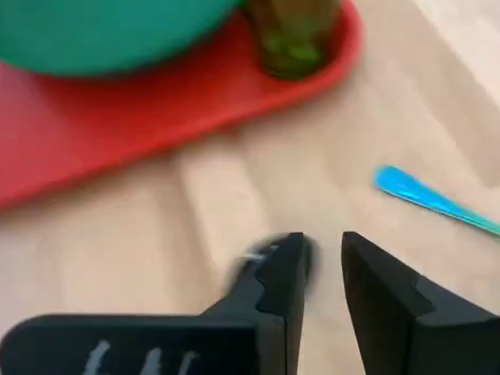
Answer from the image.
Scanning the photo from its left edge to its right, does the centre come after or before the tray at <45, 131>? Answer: after
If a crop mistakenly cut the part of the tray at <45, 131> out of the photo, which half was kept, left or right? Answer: right
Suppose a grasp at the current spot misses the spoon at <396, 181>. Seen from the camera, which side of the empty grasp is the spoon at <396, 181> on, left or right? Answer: right
